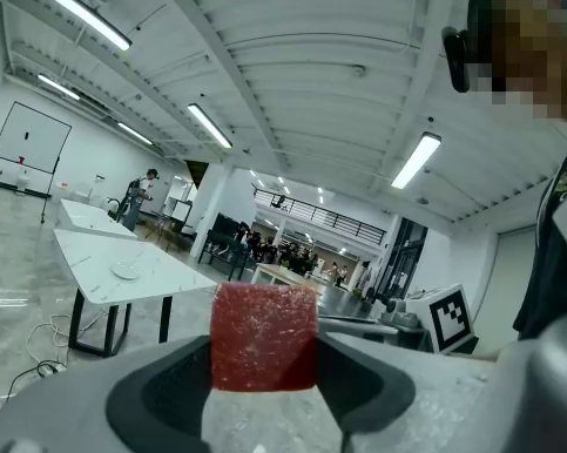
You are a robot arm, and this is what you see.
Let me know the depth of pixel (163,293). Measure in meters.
0.57m.
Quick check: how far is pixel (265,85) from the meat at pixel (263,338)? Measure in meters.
2.70m.
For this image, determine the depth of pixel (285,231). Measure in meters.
5.98m.
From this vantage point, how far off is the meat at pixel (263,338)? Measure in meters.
0.08m.
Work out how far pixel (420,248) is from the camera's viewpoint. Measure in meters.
4.84m.
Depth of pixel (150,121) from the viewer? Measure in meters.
3.72m.
